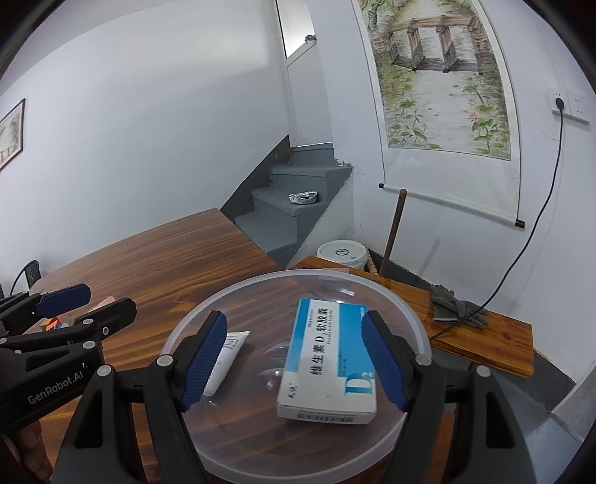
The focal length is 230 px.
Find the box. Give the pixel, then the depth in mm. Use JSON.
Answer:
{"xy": [328, 357], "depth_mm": 151}

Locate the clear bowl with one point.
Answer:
[209, 309]

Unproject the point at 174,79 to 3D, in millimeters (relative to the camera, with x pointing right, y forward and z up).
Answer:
(-1023, 1344, 1520)

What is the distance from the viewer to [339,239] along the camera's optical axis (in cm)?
146.2

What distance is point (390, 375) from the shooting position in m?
0.072

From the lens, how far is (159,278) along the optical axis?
1.247 ft

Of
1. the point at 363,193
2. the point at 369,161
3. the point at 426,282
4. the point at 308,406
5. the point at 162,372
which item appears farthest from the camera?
the point at 363,193

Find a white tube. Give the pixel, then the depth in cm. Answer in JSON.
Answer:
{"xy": [227, 357], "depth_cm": 18.8}

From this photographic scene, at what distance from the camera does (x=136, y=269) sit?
433 mm

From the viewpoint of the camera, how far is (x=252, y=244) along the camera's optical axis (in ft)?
1.507

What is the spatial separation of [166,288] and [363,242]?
131.6 centimetres

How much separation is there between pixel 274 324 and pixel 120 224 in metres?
2.045

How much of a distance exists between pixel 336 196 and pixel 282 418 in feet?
4.462

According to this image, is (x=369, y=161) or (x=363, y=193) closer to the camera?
(x=369, y=161)

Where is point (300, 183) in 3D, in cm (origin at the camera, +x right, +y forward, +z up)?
(4.7, 160.5, 52.2)

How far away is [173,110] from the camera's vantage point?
4.811 feet

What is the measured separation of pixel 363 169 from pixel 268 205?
76.3 cm

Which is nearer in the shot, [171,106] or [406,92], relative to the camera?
[406,92]

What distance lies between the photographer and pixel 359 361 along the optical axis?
0.147m

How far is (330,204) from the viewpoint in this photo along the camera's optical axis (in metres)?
1.385
